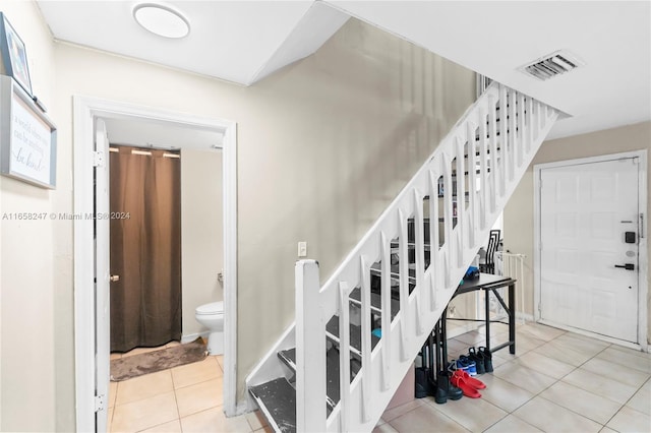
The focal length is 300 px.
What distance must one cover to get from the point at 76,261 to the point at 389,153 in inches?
95.6

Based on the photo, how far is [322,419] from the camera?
1.34 meters

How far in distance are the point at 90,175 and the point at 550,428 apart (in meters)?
3.23

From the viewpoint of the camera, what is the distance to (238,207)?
2088 millimetres

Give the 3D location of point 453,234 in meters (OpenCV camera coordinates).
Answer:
(0.86, 0.12, 2.03)

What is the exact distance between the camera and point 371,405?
5.16ft

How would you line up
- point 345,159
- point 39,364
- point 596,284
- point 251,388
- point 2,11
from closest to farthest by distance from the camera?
point 2,11
point 39,364
point 251,388
point 345,159
point 596,284

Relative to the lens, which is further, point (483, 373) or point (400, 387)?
point (483, 373)

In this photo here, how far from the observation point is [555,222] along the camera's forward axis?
12.1 ft

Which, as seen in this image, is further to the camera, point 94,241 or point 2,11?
point 94,241

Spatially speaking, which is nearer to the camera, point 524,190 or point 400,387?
point 400,387

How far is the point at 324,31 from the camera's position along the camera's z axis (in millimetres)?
2105

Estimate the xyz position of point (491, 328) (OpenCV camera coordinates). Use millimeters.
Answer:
(2032, 1373, 3662)

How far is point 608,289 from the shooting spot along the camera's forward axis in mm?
3285

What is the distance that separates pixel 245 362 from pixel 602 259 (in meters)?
3.87

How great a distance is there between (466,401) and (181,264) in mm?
3098

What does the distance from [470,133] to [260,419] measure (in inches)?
97.6

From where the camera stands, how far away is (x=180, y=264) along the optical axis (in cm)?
346

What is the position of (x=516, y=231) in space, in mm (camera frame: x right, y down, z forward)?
(2608, 202, 4098)

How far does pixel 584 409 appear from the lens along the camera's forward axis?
85.1 inches

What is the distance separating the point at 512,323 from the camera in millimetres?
3016

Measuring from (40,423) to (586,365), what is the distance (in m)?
4.01

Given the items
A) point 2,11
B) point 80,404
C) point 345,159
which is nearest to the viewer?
point 2,11
